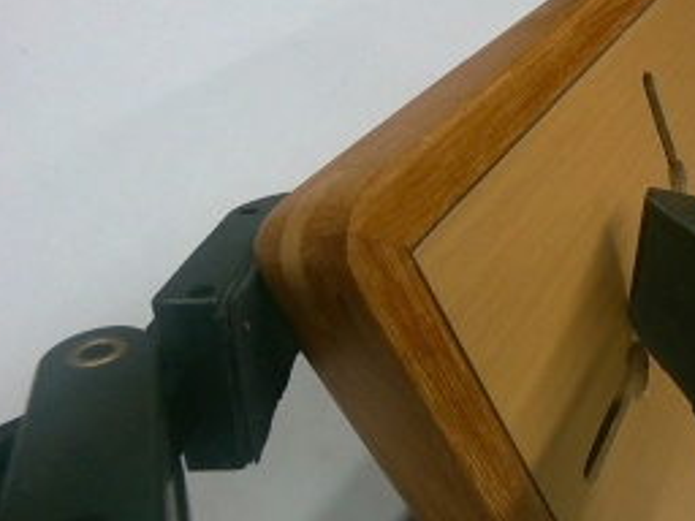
Operator: Farther one, the spot at (509, 386) or the spot at (365, 85)?
Robot: The spot at (365, 85)
Operator: What's the distance to the spot at (511, 440) from the camera position? Report lengths in centimeters. No need to be exact. Spell it out.
Robot: Eight centimetres
Operator: what is distance of the spot at (498, 232) to the camera
Report lengths in centimeters. No need to be exact. Spell it out.
Robot: Seven centimetres
Operator: Quick sanity check: the spot at (441, 392) more than 20 centimetres out from the camera?
Robot: Nope
Operator: Which one's further back, the spot at (671, 514) or the spot at (305, 419)?
Robot: The spot at (305, 419)
Operator: Calculate the distance from the spot at (441, 392) to the spot at (305, 419). Report lengths in centimeters. No need to be exact. Spell it out.
Robot: Eight centimetres
Operator: What's the 3D distance the spot at (511, 440) to the spot at (498, 232)? Report lengths in centimeters. No need to be exact. Spell it out.
Robot: Three centimetres
